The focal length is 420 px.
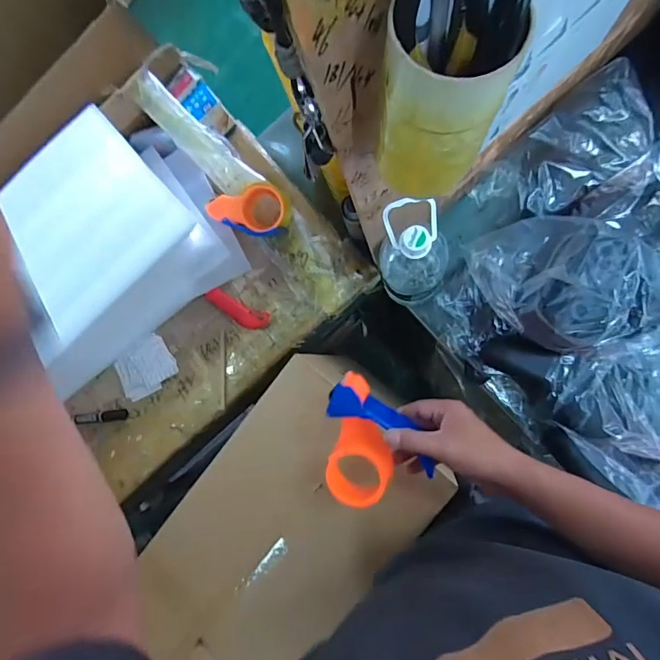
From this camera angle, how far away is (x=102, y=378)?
2.719 ft

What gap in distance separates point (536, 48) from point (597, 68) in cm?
36.1

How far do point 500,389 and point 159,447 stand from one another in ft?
2.17

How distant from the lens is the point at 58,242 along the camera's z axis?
635mm

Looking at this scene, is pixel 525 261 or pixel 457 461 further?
pixel 525 261

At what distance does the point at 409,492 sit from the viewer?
1.925ft

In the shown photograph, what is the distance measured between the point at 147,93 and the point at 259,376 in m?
0.52

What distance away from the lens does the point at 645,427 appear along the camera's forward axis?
631 mm

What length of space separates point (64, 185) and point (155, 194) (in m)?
0.14

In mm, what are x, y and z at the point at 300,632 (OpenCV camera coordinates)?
(-43, 436, 608)

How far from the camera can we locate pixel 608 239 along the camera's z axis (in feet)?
1.89

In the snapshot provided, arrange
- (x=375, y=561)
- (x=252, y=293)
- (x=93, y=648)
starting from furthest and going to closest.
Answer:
1. (x=252, y=293)
2. (x=375, y=561)
3. (x=93, y=648)

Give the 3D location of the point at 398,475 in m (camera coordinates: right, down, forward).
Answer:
(0.096, 0.205, 0.594)

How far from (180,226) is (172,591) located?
0.56 meters

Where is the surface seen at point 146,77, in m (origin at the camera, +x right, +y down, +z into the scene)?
(-0.306, -0.420, 0.703)

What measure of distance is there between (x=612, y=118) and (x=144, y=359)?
923mm

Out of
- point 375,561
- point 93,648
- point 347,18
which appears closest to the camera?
point 347,18

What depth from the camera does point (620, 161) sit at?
0.67m

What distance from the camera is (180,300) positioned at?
2.635ft

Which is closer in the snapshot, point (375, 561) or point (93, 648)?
point (93, 648)

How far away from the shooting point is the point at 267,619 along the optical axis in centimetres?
62.6

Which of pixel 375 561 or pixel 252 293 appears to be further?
pixel 252 293

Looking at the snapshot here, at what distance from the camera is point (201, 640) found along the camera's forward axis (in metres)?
0.63
